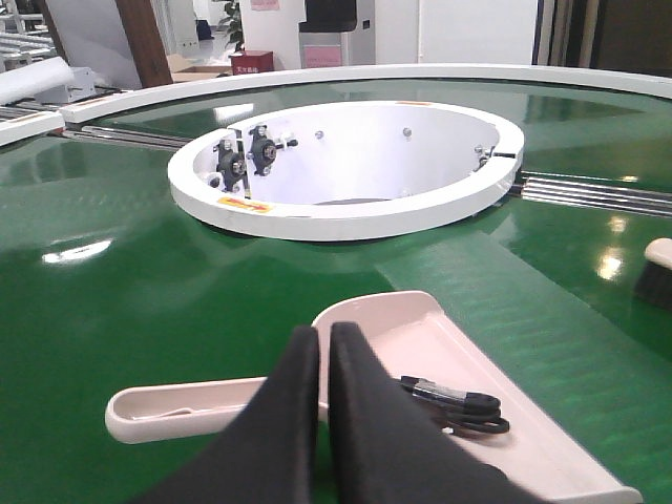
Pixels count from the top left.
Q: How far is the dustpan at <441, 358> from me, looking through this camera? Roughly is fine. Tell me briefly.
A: The dustpan at <441, 358> has a depth from the camera of 44 centimeters.
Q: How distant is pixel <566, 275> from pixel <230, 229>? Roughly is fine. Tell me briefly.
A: Pixel <230, 229> and pixel <566, 275> are 40 centimeters apart.
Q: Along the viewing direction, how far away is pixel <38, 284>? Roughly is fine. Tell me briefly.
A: The depth of pixel <38, 284> is 59 centimeters.
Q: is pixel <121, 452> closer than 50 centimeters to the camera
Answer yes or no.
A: Yes.
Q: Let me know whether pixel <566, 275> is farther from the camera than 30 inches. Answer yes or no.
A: No.
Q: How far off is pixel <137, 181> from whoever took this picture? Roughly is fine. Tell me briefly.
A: The distance from the camera to pixel <137, 181> is 90 centimeters.
